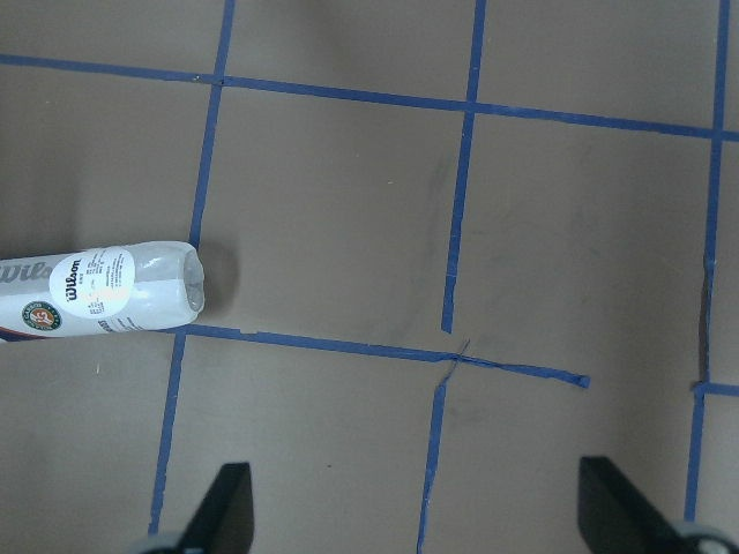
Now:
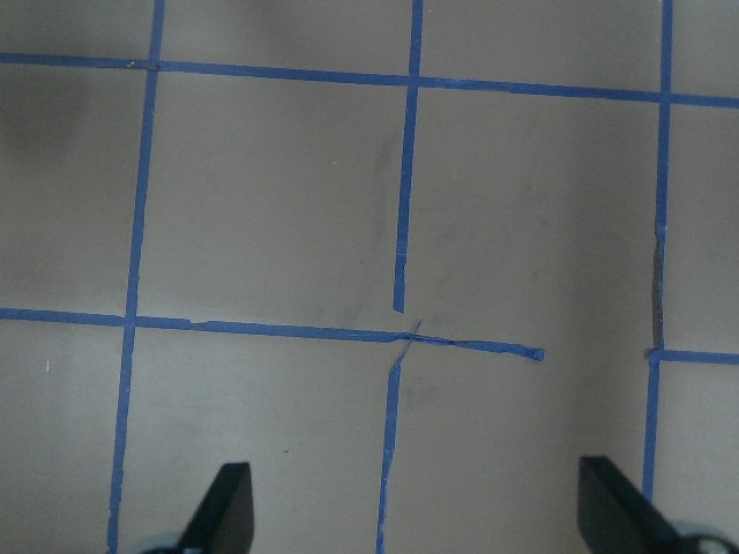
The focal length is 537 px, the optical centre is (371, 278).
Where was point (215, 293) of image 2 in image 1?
[266, 305]
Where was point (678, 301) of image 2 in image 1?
[725, 336]
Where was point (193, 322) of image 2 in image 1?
[243, 332]
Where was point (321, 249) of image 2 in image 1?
[373, 267]
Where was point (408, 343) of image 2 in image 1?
[454, 364]
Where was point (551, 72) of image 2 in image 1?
[605, 104]
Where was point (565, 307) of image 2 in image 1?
[612, 336]
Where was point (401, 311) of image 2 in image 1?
[448, 331]
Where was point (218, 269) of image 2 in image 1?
[271, 281]
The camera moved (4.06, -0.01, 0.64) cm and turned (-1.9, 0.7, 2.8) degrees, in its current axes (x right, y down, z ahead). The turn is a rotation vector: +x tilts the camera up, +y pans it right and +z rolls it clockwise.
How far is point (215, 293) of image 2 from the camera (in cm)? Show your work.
Same point in image 1: (266, 305)
Lens distortion: small
Without the rotation = (266, 305) rotated by (1.9, -0.7, -2.8) degrees = (260, 292)
Parallax in x = 260 - 215 = 45 px
Pixels from centre = 260 - 371 = -111 px
Depth = (focal length × move right - pixels from centre × move ahead) / parallax = (537 × 4.06 - (-111) × 0.64) / 45 = (2180.22 - (-71.04)) / 45 = 2251.26 / 45 = 50.0 cm
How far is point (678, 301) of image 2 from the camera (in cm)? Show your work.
Same point in image 1: (725, 336)
Lens distortion: small
Without the rotation = (725, 336) rotated by (1.9, -0.7, -2.8) degrees = (717, 301)
Parallax in x = 717 - 678 = 39 px
Pixels from centre = 717 - 371 = 346 px
Depth = (focal length × move right - pixels from centre × move ahead) / parallax = (537 × 4.06 - 346 × 0.64) / 39 = (2180.22 - 221.44) / 39 = 1958.78 / 39 = 50.2 cm
